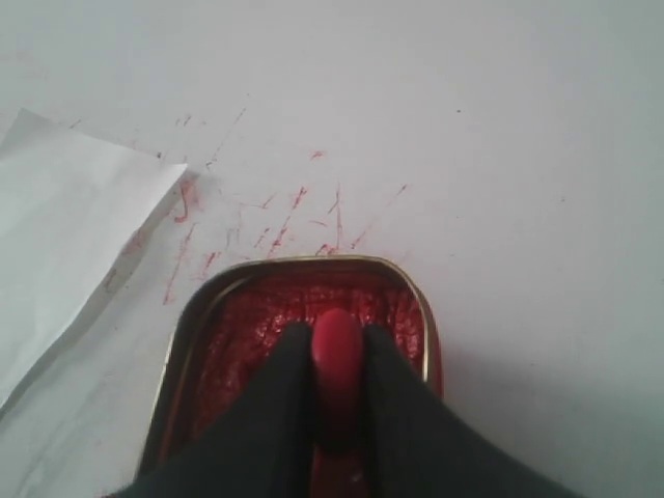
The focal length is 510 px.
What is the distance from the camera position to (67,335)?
203 millimetres

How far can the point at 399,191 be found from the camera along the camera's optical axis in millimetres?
220

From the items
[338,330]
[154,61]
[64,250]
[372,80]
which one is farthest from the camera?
[154,61]

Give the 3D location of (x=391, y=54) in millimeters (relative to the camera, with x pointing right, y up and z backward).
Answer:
(32, 92, -273)

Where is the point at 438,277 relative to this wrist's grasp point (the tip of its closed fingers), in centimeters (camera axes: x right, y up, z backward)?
(3.9, 1.5, -7.4)

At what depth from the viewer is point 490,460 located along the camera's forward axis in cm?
6.6

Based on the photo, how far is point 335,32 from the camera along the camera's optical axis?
0.291 meters

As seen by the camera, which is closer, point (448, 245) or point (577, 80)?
point (448, 245)

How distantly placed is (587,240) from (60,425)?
20.3 centimetres

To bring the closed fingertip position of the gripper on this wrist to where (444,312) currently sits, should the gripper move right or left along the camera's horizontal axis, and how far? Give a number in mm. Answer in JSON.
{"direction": "right", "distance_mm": 40}

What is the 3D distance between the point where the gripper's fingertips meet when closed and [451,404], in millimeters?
65

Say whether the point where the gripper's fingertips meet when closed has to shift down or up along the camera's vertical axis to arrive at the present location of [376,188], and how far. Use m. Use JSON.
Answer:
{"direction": "up", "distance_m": 0.051}

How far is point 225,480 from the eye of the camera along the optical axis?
0.205 ft

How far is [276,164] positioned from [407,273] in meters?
0.084

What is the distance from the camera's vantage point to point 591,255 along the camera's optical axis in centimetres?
19.0

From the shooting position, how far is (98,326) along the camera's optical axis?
0.203 metres

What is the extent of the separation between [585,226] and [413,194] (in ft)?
0.220

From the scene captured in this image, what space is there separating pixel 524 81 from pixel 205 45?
17.9 cm

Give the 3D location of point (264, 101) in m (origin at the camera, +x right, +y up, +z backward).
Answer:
(-0.035, 0.066, -0.266)

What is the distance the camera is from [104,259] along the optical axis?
0.722 feet

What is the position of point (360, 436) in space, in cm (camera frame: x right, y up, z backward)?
(0.6, -4.1, -10.2)

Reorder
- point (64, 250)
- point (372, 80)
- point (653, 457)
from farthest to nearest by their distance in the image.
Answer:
point (372, 80), point (64, 250), point (653, 457)

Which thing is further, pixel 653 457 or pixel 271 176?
pixel 271 176

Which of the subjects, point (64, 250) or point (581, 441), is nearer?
point (581, 441)

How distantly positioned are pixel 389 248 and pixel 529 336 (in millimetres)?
60

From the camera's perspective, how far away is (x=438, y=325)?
0.602 feet

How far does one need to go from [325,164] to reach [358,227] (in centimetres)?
4.0
